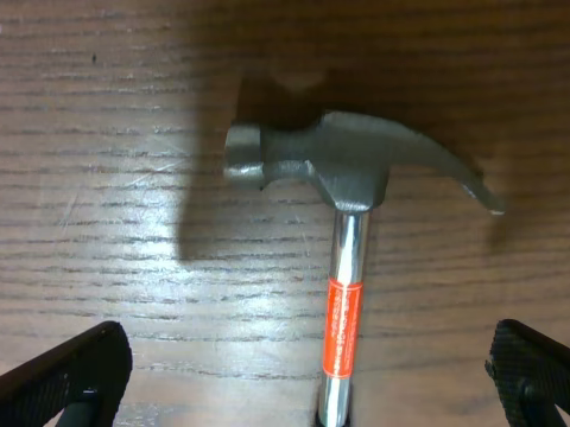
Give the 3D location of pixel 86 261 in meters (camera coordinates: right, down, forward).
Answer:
(-0.060, 0.015, 0.119)

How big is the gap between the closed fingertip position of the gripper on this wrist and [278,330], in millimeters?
32

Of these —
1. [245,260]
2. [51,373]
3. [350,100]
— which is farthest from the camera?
[245,260]

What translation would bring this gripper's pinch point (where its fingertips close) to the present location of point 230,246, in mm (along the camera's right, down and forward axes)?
(-20, -25, 19)

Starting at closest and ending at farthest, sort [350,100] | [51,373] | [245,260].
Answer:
[51,373] → [350,100] → [245,260]

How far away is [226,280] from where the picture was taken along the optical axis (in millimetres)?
119

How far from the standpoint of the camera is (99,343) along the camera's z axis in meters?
0.086

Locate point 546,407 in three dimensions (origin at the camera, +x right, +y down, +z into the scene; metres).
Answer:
(0.056, 0.041, 0.079)

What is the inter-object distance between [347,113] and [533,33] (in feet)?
0.155

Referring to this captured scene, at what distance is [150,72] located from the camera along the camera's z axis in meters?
0.095

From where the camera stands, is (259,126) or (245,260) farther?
(245,260)

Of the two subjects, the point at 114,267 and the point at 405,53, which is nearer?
the point at 405,53

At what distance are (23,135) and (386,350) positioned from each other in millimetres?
124

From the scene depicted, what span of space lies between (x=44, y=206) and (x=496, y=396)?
16.0 cm

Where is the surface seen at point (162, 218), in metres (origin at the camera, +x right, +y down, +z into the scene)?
(-0.035, 0.002, 0.112)

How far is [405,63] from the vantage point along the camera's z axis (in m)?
0.090

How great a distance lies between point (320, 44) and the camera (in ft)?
0.296

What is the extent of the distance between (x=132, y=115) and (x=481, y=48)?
0.087 metres

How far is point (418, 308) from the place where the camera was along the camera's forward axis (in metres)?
0.119

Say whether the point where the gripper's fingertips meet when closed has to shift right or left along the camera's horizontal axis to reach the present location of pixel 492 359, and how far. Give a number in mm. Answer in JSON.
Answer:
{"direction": "right", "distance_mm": 48}

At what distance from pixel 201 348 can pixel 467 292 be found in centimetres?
8.8

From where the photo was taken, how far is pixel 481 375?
0.129 m

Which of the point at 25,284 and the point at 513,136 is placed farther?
the point at 25,284

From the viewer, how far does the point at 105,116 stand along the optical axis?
10.1 cm

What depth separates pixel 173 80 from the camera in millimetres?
96

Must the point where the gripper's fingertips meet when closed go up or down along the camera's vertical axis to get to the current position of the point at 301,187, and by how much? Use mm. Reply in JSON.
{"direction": "up", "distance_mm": 41}
